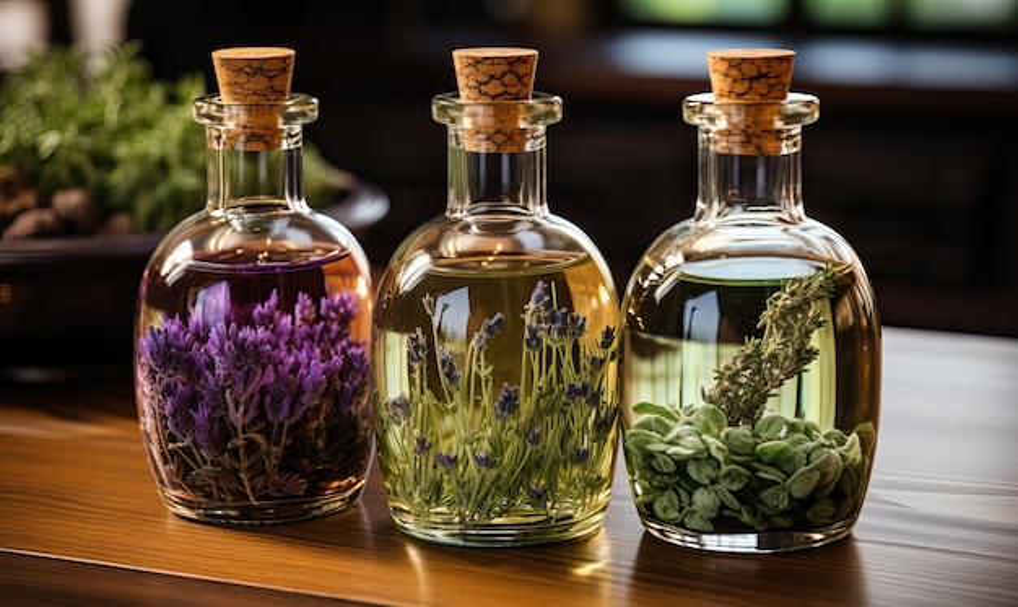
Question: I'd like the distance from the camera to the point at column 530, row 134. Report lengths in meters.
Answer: About 0.744 meters from the camera.

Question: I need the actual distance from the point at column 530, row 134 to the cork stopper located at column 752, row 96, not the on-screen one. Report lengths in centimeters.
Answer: I'd say 6.9 centimeters.

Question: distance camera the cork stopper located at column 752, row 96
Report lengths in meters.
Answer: Approximately 0.727 meters.

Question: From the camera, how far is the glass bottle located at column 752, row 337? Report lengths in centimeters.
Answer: Maybe 72.6 centimeters.

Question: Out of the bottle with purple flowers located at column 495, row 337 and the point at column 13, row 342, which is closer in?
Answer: That would be the bottle with purple flowers located at column 495, row 337.

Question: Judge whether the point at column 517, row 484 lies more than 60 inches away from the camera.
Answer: no

